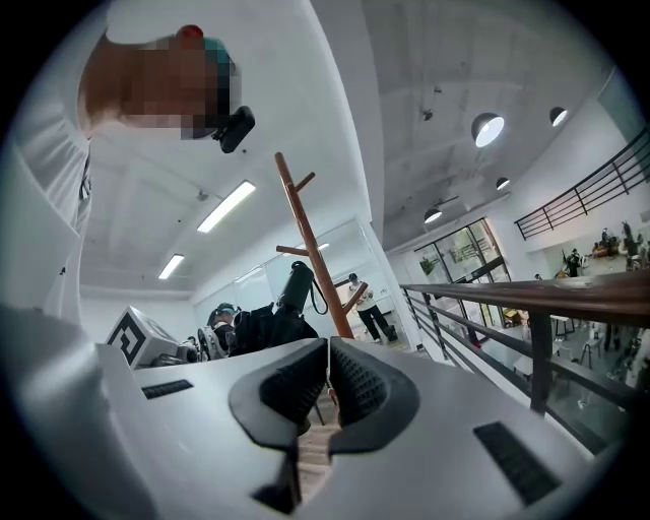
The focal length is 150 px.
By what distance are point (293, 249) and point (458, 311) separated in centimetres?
666.5

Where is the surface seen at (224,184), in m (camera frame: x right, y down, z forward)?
(-1.862, -1.404, 2.251)

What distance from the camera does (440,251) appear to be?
5.03m

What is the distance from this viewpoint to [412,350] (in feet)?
6.61

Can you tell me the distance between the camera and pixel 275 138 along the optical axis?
1.90 m

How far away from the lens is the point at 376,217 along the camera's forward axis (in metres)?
2.45

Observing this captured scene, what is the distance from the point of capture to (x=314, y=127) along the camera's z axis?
6.139 feet

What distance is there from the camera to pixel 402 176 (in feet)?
10.91

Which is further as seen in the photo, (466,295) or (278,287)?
(278,287)

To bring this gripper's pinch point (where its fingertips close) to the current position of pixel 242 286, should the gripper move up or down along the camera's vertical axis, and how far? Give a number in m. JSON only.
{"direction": "down", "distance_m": 0.467}

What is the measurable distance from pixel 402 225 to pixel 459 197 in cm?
203.1

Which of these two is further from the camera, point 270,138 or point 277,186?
point 277,186

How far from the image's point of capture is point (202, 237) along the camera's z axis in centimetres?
288.8

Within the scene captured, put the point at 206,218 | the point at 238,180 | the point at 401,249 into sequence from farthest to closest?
1. the point at 401,249
2. the point at 238,180
3. the point at 206,218

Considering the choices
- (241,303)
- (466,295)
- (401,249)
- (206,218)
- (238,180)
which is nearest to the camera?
(466,295)

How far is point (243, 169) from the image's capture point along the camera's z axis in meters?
2.15

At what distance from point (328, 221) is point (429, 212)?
2.84 m

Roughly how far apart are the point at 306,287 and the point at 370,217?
252.7 centimetres

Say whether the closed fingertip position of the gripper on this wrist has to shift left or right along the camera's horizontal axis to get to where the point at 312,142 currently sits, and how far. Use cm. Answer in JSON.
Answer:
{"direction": "left", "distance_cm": 27.2}

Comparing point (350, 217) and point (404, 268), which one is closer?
point (350, 217)

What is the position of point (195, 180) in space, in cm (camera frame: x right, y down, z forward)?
(-227.0, -140.5, 192.4)

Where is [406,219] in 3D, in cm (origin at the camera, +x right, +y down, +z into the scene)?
(259.4, -146.0, 476.5)

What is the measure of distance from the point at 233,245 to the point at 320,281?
3.74 metres

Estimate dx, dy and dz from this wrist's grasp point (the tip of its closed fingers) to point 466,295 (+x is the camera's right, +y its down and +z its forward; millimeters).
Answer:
(671, 101, 486)

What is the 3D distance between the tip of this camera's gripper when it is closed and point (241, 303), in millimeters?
3576

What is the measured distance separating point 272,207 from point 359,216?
1714 millimetres

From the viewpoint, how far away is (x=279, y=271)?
9.340ft
